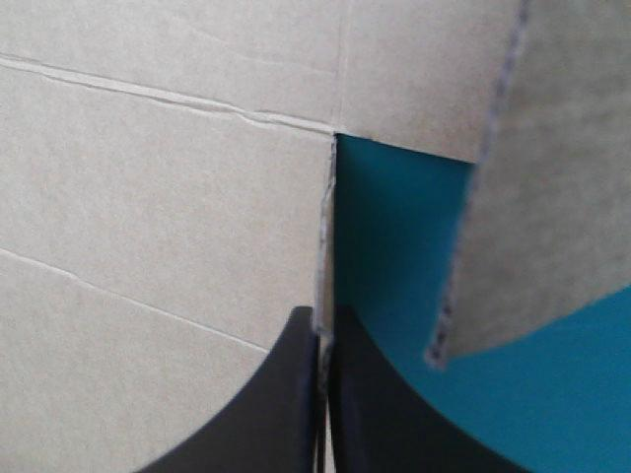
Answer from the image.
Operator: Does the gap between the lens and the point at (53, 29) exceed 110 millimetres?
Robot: Yes
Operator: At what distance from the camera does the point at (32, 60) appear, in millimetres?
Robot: 206 millimetres
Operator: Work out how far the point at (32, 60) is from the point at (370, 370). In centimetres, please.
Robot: 19.8 centimetres
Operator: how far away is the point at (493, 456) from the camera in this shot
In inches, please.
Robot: 2.5 inches
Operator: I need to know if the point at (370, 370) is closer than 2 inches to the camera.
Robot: No
